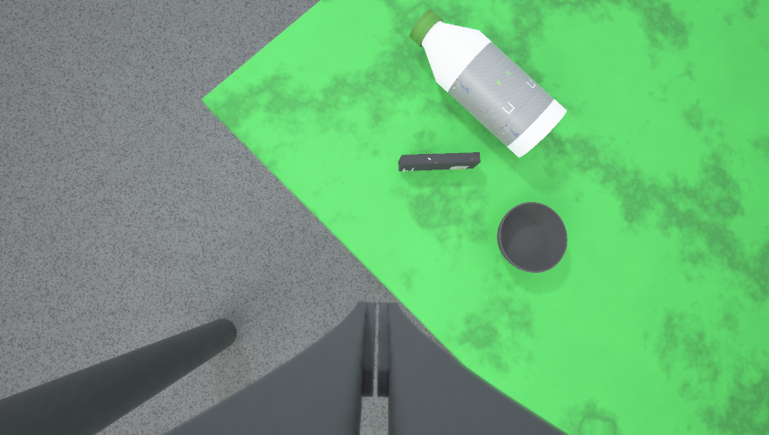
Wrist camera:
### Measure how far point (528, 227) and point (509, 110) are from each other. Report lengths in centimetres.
11.1

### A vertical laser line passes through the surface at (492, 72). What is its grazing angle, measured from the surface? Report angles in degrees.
78

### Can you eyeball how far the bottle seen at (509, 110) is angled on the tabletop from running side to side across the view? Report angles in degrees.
43

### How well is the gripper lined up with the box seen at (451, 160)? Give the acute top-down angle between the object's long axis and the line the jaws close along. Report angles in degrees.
5

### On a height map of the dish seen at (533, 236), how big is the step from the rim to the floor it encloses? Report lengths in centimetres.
2.3

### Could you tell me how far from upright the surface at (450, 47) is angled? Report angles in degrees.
52

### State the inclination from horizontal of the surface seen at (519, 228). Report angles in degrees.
0

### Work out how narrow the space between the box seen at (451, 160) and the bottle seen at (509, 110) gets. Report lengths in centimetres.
2.3

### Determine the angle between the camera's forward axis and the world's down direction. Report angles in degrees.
10

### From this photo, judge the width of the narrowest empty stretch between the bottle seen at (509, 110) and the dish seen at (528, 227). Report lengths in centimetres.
4.2

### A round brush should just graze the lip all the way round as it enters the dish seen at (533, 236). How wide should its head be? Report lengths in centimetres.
6.0

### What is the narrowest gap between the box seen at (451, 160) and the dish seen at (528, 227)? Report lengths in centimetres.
4.9

